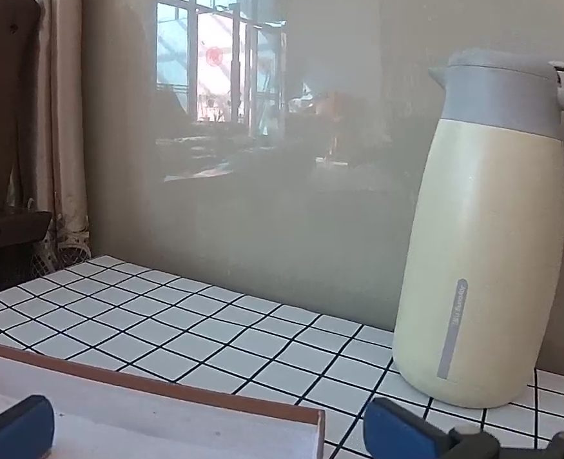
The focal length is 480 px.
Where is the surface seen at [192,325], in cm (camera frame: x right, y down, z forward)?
(-8.8, 9.4, 46.3)

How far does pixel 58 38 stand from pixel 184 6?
19.4cm

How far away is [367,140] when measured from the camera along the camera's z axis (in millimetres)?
496

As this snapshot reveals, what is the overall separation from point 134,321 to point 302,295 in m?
0.199

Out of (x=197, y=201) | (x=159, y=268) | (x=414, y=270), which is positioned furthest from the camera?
(x=159, y=268)

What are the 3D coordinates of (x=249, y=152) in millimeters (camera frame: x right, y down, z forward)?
(-36, -91, 562)

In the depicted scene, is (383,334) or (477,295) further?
(383,334)

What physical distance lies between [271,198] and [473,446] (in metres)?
0.485

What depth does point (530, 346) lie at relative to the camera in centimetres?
34.3

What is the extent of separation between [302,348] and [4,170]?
0.485m

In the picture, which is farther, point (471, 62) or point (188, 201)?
point (188, 201)

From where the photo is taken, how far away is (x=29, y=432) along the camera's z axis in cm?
9.6

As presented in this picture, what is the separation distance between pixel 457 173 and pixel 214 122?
329mm

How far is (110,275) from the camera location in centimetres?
57.6

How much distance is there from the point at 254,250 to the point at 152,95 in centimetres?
24.7

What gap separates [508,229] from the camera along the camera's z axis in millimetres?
319

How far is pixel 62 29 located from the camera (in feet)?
1.962

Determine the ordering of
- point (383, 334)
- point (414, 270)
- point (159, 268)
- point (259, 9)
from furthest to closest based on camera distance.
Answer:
point (159, 268) → point (259, 9) → point (383, 334) → point (414, 270)

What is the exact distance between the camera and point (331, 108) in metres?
0.507

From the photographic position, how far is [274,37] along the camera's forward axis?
1.704 ft

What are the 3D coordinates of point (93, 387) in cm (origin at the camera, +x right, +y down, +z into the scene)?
(-12.3, 10.3, 28.6)

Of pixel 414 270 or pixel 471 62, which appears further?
pixel 414 270

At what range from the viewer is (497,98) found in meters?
0.313
